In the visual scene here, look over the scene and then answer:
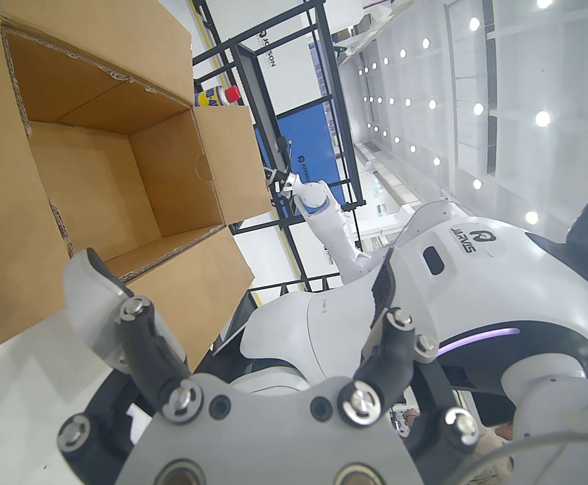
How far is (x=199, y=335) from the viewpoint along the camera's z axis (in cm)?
27.3

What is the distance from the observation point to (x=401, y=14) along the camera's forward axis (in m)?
4.36

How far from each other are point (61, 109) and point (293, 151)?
3076 millimetres

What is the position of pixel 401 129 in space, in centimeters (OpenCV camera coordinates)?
(253.2, -265.3, 571.9)

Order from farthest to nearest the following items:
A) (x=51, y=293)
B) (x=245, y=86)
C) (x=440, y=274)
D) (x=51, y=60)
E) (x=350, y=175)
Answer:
(x=350, y=175) → (x=245, y=86) → (x=440, y=274) → (x=51, y=60) → (x=51, y=293)

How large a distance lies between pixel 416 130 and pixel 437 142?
677 millimetres

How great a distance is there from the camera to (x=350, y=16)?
381.2cm

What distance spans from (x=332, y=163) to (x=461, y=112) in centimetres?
272.5

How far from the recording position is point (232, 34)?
2.48 metres

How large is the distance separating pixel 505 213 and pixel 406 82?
3292 millimetres

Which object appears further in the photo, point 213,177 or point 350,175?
point 350,175

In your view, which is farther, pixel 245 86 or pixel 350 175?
pixel 350 175

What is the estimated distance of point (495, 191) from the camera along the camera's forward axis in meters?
3.93

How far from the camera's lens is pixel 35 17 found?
0.15m

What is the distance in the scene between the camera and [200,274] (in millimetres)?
322

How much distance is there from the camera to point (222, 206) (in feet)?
1.50

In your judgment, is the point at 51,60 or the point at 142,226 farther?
the point at 142,226

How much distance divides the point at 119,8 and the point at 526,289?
0.60 m

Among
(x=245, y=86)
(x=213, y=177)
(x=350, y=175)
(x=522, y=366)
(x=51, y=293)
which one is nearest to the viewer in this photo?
(x=51, y=293)

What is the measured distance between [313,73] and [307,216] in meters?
2.68

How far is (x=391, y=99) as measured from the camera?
18.662 ft

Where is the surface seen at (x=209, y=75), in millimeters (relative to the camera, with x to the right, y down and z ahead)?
(-450, -895, 1203)

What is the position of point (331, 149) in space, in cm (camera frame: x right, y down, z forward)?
(49.1, -120.5, 312.3)
